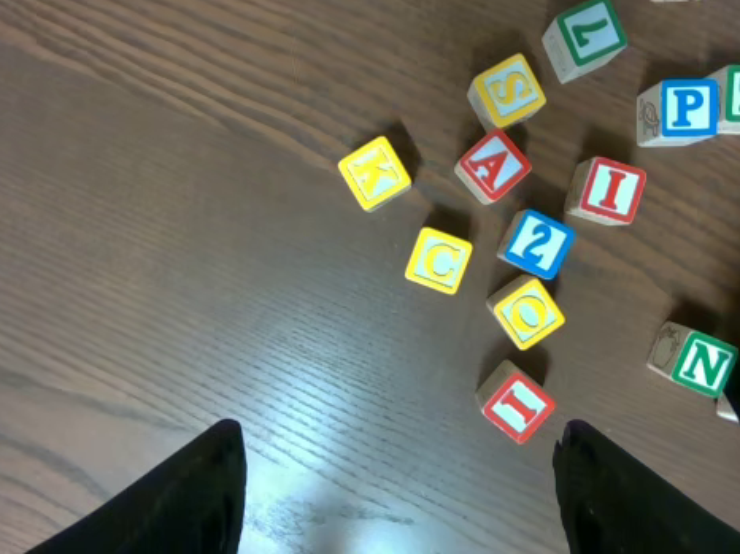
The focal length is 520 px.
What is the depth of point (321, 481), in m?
0.32
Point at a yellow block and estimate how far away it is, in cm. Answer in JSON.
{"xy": [372, 170], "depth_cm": 27.6}
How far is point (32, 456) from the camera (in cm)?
32.4
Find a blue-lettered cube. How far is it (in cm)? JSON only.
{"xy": [539, 238], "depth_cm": 27.6}
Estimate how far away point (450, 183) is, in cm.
30.5
